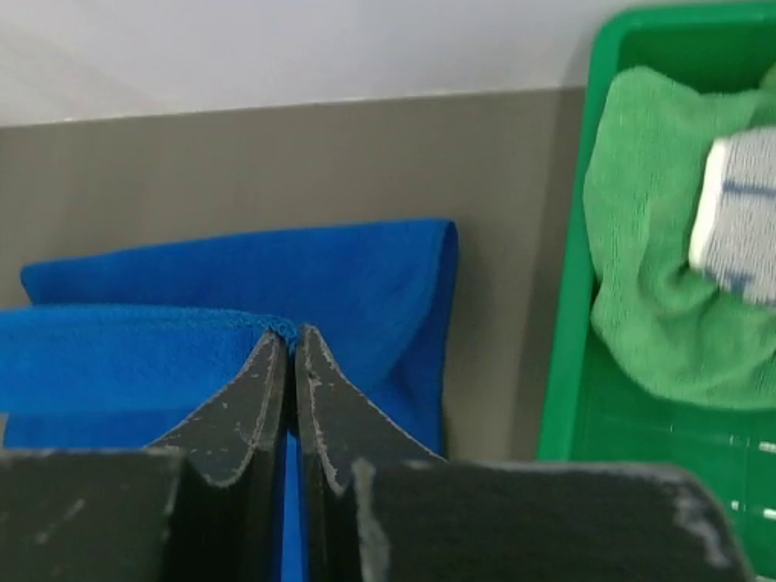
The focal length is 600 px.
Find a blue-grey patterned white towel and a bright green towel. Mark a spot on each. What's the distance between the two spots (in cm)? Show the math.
Blue-grey patterned white towel: at (750, 216), depth ≈ 20.9 cm
Bright green towel: at (660, 272), depth ≈ 23.0 cm
Difference across the image ≈ 2.9 cm
Depth difference = 23.0 − 20.9 = 2.1 cm
Straight-line distance = √(difference across the image² + depth difference²) = √(2.9² + 2.1²) = 3.6 cm
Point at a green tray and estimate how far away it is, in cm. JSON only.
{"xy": [576, 349], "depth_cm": 22.8}
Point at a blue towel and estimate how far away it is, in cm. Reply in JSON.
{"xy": [324, 272], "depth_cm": 31.3}
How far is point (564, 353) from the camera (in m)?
0.23
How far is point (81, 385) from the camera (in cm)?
28.1
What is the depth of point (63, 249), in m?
0.44
